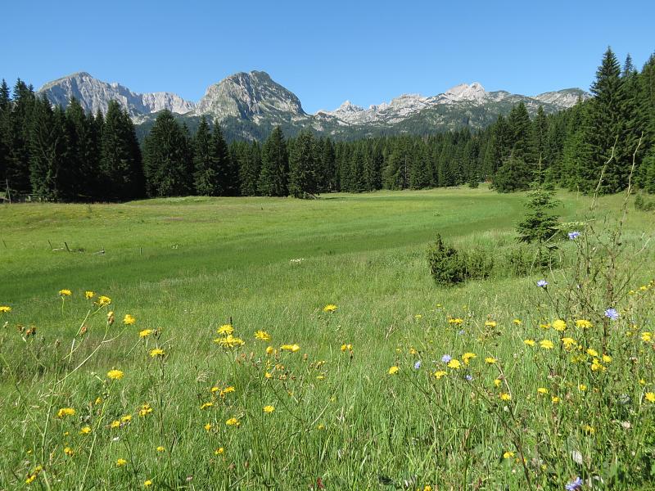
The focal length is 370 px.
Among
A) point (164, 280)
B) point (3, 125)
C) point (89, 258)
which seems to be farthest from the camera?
point (3, 125)

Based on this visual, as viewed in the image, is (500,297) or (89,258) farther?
(89,258)

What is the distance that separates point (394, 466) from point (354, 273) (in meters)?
14.3

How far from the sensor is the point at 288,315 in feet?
31.5

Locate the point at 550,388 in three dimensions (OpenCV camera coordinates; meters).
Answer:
(1.60, 1.02, 2.62)

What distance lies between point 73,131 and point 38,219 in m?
35.6

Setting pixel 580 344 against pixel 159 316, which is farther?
pixel 159 316

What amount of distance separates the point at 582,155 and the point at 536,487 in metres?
60.3

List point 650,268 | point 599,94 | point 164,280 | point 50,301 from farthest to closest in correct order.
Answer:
point 599,94 > point 164,280 > point 50,301 > point 650,268

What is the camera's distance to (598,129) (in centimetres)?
4806

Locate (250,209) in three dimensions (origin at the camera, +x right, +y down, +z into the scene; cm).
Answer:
(-1156, -544, 5462)

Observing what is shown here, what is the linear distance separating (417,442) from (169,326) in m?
8.58

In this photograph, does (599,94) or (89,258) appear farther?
(599,94)

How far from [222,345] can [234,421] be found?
64cm

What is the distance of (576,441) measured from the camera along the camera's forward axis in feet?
6.15

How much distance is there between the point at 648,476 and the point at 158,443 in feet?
9.48

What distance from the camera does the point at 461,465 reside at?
1.96m

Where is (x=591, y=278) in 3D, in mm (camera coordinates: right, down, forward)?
(2034, 255, 2816)

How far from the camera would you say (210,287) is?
1520 cm

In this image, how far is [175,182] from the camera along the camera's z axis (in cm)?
7800

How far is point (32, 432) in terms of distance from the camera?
3.23 meters

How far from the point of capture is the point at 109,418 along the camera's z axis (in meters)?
3.34

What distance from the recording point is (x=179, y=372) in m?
4.43
